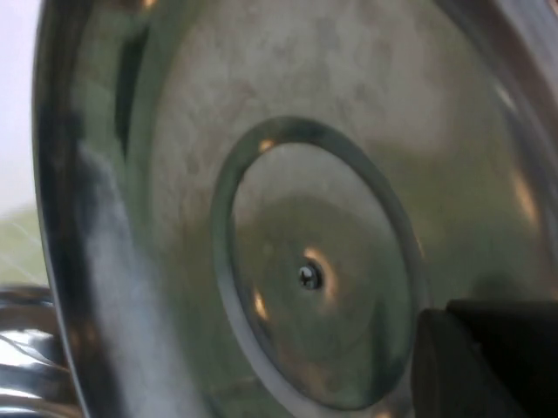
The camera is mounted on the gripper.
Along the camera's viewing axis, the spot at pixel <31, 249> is 0.61 m out.
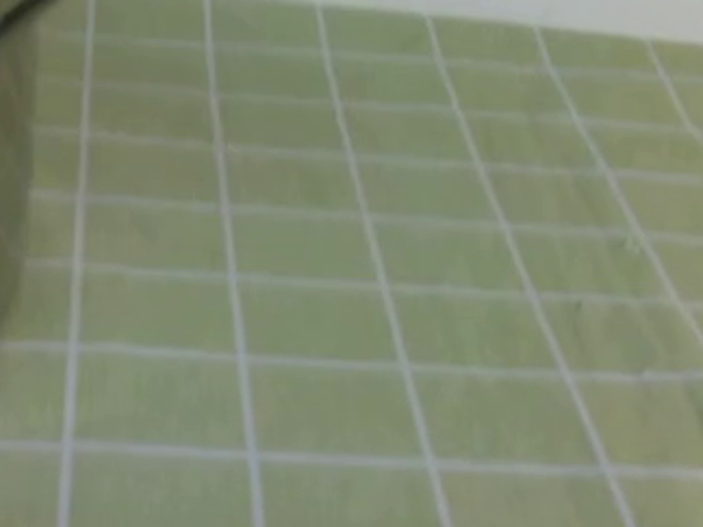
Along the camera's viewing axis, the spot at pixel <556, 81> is 0.58 m out.
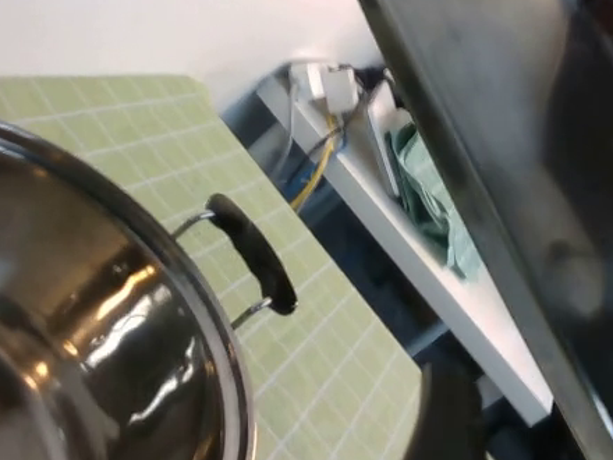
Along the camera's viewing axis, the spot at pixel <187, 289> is 0.49 m out.
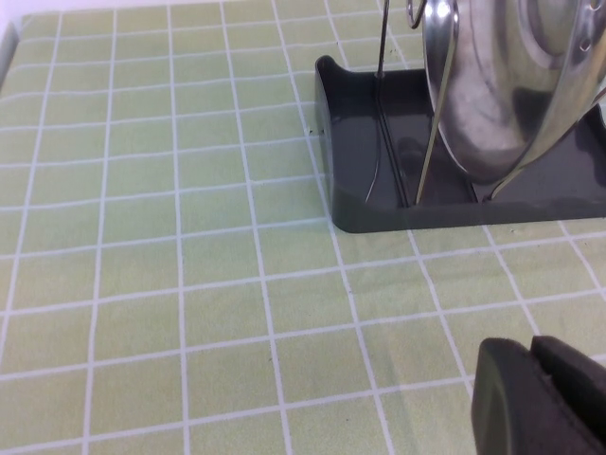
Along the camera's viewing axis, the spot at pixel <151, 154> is 0.44 m out.
